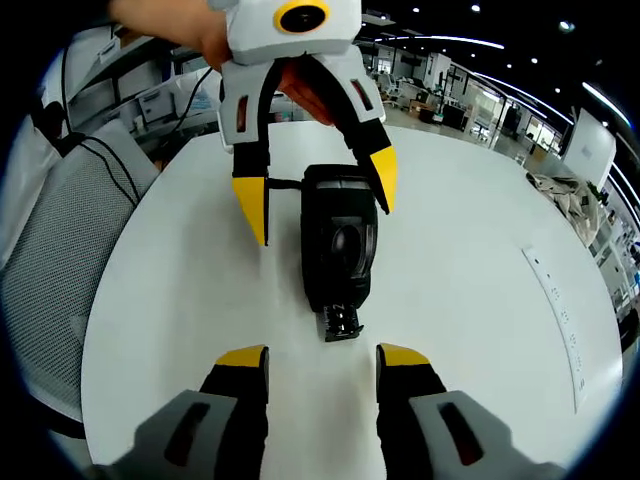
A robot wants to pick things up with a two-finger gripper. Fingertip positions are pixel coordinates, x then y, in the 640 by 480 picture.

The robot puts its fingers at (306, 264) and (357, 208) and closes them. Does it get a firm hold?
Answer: No

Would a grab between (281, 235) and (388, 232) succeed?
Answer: Yes

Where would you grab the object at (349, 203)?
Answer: [[287, 244], [386, 238]]

